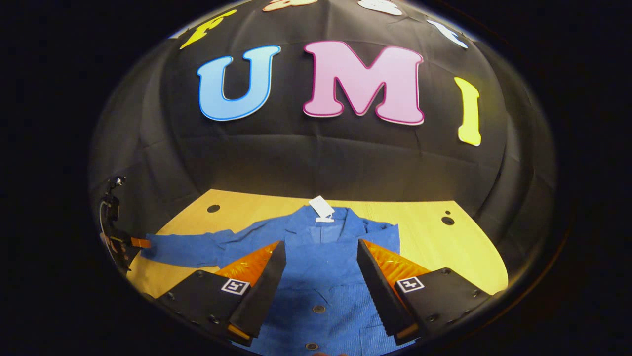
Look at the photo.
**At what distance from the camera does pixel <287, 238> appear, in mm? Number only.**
383

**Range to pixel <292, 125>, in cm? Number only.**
44.5

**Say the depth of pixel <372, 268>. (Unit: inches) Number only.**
3.8

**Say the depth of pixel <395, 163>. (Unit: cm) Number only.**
47.0

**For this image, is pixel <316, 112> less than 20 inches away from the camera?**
Yes

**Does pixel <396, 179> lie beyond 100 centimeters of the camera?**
No

